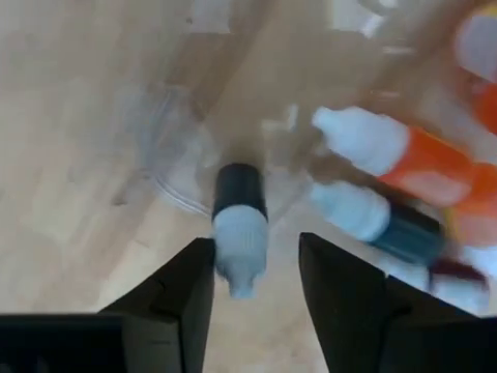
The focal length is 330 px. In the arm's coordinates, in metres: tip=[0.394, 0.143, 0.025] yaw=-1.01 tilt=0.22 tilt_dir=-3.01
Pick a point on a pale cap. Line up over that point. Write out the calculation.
Pale cap: pixel (238, 224)
Where the gripper would land: (258, 243)
Error right in the image ≈ -0.006 m
Error up in the image ≈ 0.011 m
Image right, in the arm's axes = (cos(yaw), sin(yaw)) = (cos(-1.01), sin(-1.01)) = (0.532, -0.847)
Image up, in the arm's axes = (-sin(yaw), cos(yaw)) = (0.847, 0.532)
Move = error right * image right + error up * image up = -0.006 * (0.532, -0.847) + 0.011 * (0.847, 0.532) = (0.006, 0.011) m
Target = tip + move = (0.394, 0.143) + (0.006, 0.011) = (0.400, 0.154) m
Length of the move = sqrt(0.006^2 + 0.011^2) = 0.013 m
Already lined up (within 0.02 m)? 0.013 < 0.02, so yes
